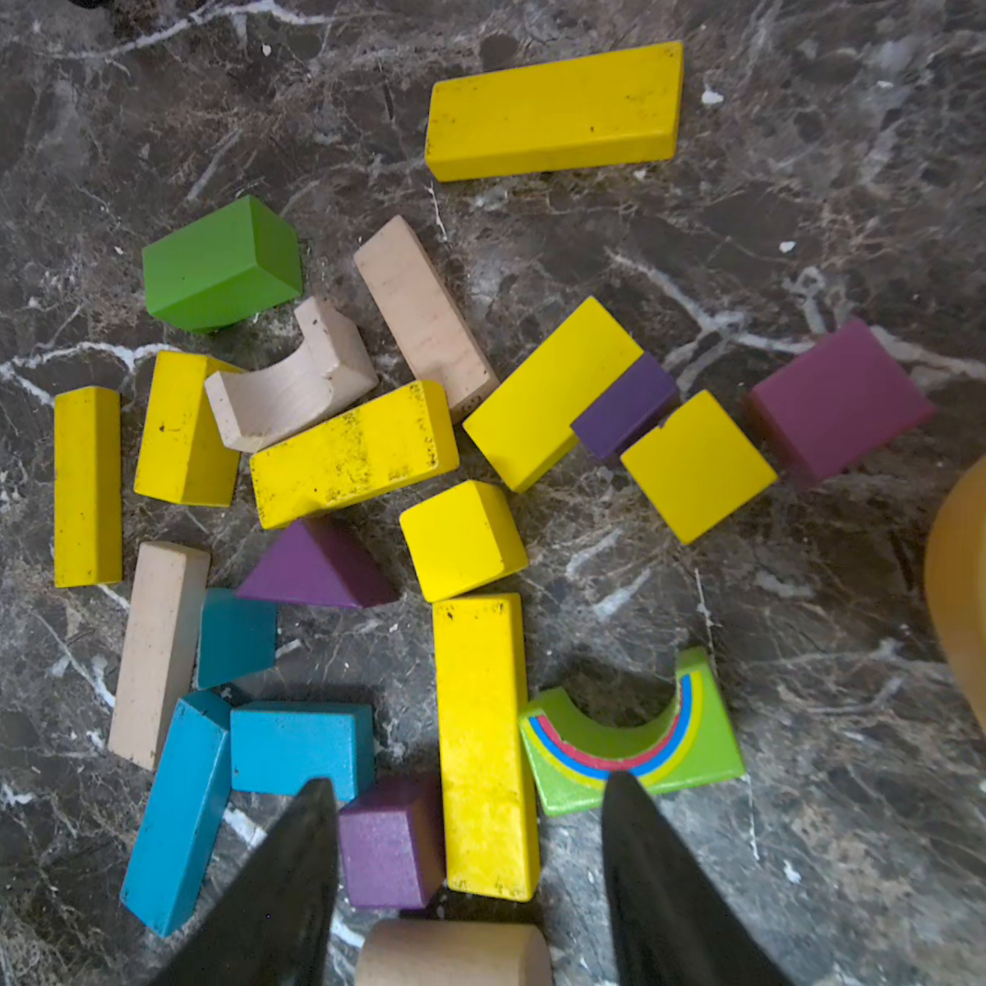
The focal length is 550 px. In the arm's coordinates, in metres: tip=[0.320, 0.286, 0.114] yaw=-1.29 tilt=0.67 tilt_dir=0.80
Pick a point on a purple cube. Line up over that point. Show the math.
Purple cube: pixel (390, 842)
Where the gripper would land: (581, 679)
Error right in the image ≈ -0.058 m
Error up in the image ≈ -0.048 m
Image right, in the arm's axes = (cos(yaw), sin(yaw)) = (cos(-1.29), sin(-1.29)) = (0.277, -0.961)
Image up, in the arm's axes = (-sin(yaw), cos(yaw)) = (0.961, 0.277)
Move = error right · image right + error up · image up = -0.058 · (0.277, -0.961) + (-0.048) · (0.961, 0.277) = (-0.062, 0.042) m
New position = tip + move = (0.320, 0.286) + (-0.062, 0.042) = (0.258, 0.328) m
Length of the move = √((-0.062)² + 0.042²) = 0.075 m
Lined up already (within 0.02 m)? 0.075 ≥ 0.02, so no
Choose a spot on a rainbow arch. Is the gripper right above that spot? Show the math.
Rainbow arch: pixel (630, 743)
Where the gripper would land: (581, 679)
Error right in the image ≈ 0.017 m
Error up in the image ≈ -0.012 m
Image right, in the arm's axes = (cos(yaw), sin(yaw)) = (cos(-1.29), sin(-1.29)) = (0.277, -0.961)
Image up, in the arm's axes = (-sin(yaw), cos(yaw)) = (0.961, 0.277)
Move = error right · image right + error up · image up = 0.017 · (0.277, -0.961) + (-0.012) · (0.961, 0.277) = (-0.007, -0.020) m
New position = tip + move = (0.320, 0.286) + (-0.007, -0.020) = (0.313, 0.266) m
Length of the move = √((-0.007)² + (-0.020)²) = 0.021 m
Lined up (within 0.02 m)? 0.021 ≥ 0.02, so no
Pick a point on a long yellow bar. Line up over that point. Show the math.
Long yellow bar: pixel (485, 743)
Where the gripper would land: (581, 679)
Error right in the image ≈ -0.030 m
Error up in the image ≈ -0.020 m
Image right, in the arm's axes = (cos(yaw), sin(yaw)) = (cos(-1.29), sin(-1.29)) = (0.277, -0.961)
Image up, in the arm's axes = (-sin(yaw), cos(yaw)) = (0.961, 0.277)
Move = error right · image right + error up · image up = -0.030 · (0.277, -0.961) + (-0.020) · (0.961, 0.277) = (-0.028, 0.023) m
New position = tip + move = (0.320, 0.286) + (-0.028, 0.023) = (0.292, 0.309) m
Length of the move = √((-0.028)² + 0.023²) = 0.036 m
Lined up already (within 0.02 m)? 0.036 ≥ 0.02, so no
